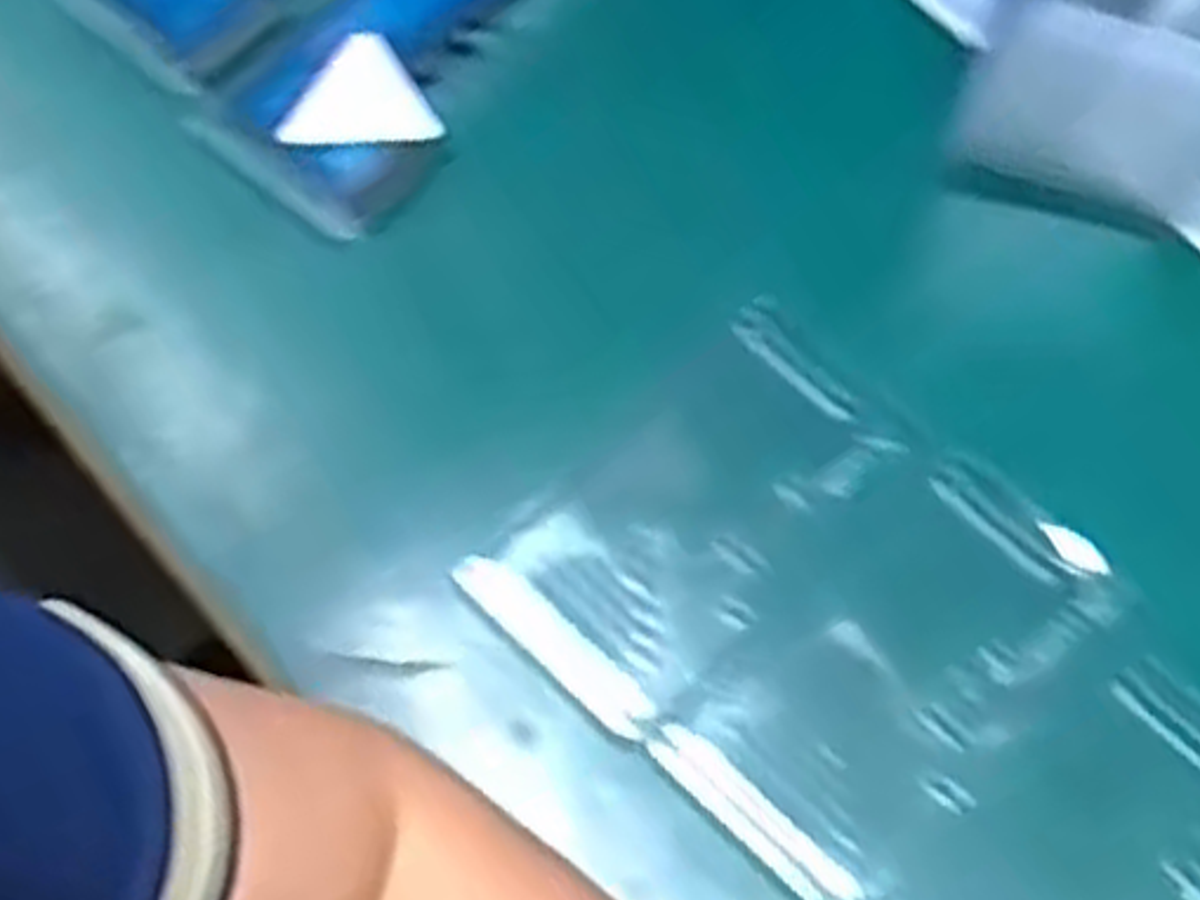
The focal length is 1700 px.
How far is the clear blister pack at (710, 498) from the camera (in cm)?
49.2
